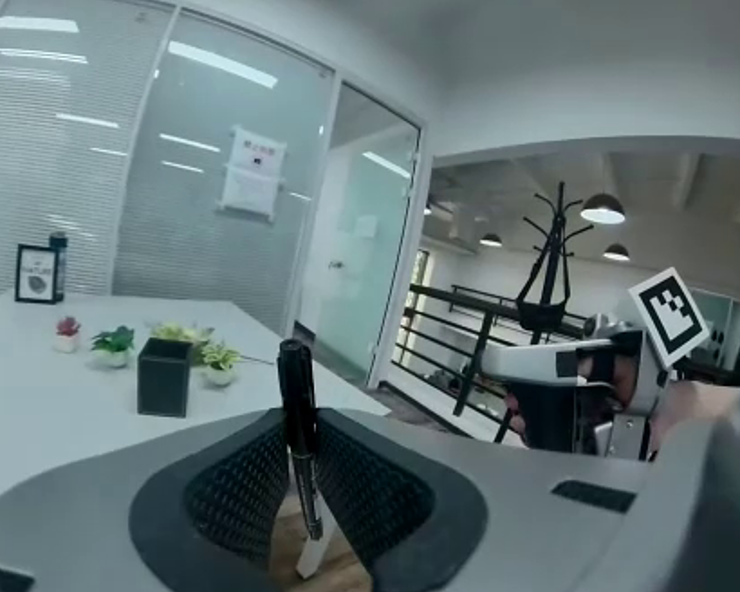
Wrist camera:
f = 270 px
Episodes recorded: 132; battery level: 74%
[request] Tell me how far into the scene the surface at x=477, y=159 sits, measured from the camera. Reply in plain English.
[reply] I'd say 2.29 metres.
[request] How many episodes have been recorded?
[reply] 132 episodes
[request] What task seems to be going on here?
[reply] The gripper seems to be moving a black pen or marker, probably to put it in the black holder on the table.
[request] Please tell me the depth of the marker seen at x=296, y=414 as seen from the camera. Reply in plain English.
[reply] It's about 0.10 metres away.
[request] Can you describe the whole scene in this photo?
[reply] A gripper holds a black pen or marker near a white table with a black open-topped holder, several small potted plants and a framed picture. Behind the table are glass partitions with a posted notice and a glass door. To the right are a black coat stand, railings, hanging lamps and another device with a black-and-white square tag.
